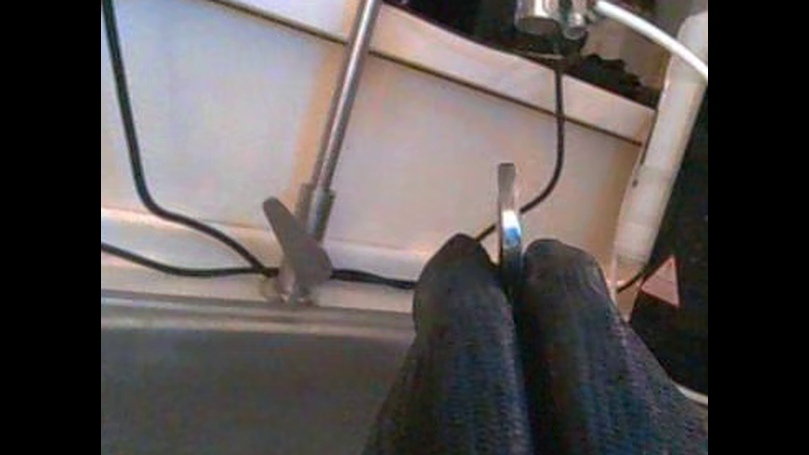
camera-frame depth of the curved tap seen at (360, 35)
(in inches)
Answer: 18.6 inches.
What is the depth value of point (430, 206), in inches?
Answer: 24.2 inches.
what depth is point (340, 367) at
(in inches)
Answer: 19.5 inches.
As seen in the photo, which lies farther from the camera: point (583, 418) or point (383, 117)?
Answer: Point (383, 117).
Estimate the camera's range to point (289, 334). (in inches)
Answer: 18.5 inches.
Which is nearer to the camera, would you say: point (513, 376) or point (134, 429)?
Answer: Point (513, 376).
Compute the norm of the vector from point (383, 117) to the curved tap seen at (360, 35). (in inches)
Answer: 3.9 inches.
